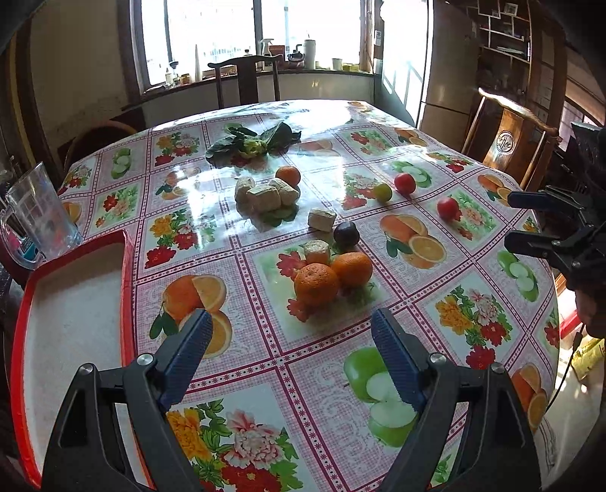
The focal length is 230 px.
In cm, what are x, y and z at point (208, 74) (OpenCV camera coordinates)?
(-57.0, -120.2, 120.2)

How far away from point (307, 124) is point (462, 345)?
0.484 m

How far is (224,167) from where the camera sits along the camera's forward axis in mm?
366

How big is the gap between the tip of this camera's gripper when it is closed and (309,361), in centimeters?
6.1

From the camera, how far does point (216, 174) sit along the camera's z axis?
0.354 meters

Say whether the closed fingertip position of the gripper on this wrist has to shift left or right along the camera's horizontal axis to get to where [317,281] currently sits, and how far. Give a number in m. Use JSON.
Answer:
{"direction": "right", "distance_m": 0.020}

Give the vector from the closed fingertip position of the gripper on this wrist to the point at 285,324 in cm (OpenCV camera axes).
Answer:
(-0.5, 2.7, 5.2)

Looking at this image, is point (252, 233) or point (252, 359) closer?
point (252, 359)

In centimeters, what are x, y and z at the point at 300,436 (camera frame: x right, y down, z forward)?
(0.6, 12.8, 12.1)

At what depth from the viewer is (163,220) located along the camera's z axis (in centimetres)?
28.0

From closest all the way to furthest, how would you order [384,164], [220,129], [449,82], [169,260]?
1. [169,260]
2. [384,164]
3. [220,129]
4. [449,82]

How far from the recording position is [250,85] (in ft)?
3.884

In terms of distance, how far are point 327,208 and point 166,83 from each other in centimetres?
164.9

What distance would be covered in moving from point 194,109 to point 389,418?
1720mm

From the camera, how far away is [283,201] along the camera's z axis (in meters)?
0.280

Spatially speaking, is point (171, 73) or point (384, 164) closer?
point (384, 164)

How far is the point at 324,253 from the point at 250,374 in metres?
0.123

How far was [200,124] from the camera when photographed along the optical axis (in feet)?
1.412

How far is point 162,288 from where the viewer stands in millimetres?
206

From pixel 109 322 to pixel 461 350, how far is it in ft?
1.103

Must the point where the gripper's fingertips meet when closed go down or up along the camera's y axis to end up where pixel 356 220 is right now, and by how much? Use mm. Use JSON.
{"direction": "up", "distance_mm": 69}

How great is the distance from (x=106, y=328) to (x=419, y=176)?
48.4 cm

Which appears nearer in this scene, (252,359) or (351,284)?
(252,359)

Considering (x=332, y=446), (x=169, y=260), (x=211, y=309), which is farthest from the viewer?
(x=169, y=260)

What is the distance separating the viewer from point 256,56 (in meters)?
1.075

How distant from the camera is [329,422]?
0.127 metres

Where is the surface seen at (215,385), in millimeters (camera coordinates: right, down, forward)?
(-56, 102, 146)
